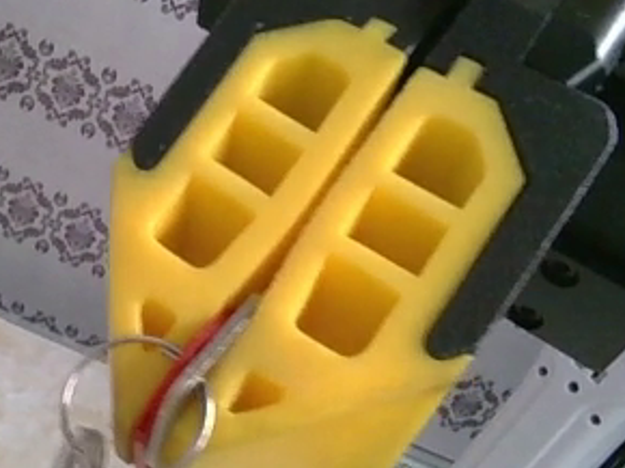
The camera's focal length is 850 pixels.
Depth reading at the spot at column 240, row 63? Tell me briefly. About 121 mm from the camera.
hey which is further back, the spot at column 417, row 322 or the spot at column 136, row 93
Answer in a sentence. It would be the spot at column 136, row 93.
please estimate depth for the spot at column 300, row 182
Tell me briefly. Looks like 114 mm.
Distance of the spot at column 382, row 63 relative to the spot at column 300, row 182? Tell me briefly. Close to 21 mm.
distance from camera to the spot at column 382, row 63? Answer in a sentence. I'd estimate 121 mm.
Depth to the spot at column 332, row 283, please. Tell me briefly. Roughly 112 mm from the viewpoint.
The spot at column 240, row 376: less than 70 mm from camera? No
